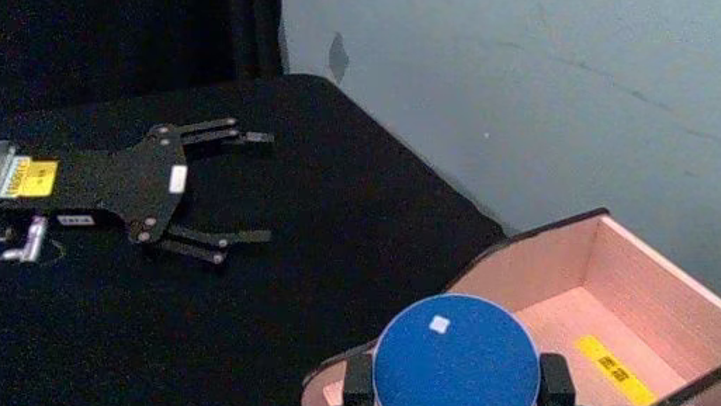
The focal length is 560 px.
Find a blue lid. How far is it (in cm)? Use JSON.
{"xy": [457, 368], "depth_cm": 15.3}
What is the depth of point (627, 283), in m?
0.312
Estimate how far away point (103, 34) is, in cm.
79.5
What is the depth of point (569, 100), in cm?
42.5
